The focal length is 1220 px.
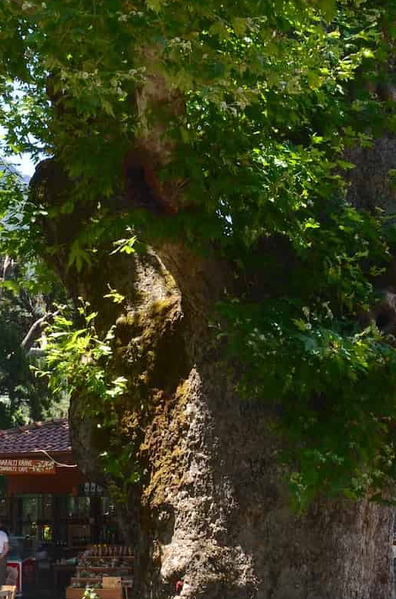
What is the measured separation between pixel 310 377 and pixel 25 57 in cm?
363

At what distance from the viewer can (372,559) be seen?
11717mm

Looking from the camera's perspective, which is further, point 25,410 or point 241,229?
point 25,410

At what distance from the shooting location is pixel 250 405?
11.1 meters

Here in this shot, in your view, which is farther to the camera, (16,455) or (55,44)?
(16,455)

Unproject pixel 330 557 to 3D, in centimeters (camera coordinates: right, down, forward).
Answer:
(120, 233, 1104)

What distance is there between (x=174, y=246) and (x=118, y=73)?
9.07 feet

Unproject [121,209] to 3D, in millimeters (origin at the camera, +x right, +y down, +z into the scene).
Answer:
(-674, -793, 10827)

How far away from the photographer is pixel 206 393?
36.9 feet

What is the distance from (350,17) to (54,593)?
1572 centimetres

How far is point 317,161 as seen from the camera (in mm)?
10555

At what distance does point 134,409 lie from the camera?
12.1 metres

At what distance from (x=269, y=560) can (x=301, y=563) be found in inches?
12.4

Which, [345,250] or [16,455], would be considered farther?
[16,455]

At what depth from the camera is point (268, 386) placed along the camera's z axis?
10.4 meters

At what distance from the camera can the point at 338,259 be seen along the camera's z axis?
10.9 m

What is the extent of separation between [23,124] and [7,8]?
4202 mm

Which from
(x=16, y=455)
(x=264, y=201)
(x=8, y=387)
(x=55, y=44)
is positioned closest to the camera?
(x=55, y=44)

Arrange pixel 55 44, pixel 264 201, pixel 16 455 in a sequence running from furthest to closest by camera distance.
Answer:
pixel 16 455, pixel 264 201, pixel 55 44

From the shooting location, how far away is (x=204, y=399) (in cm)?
1125

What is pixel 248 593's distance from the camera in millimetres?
10768

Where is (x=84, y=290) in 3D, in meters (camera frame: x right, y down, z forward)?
(-1.18, -0.10, 12.78)

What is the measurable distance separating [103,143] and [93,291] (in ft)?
8.10
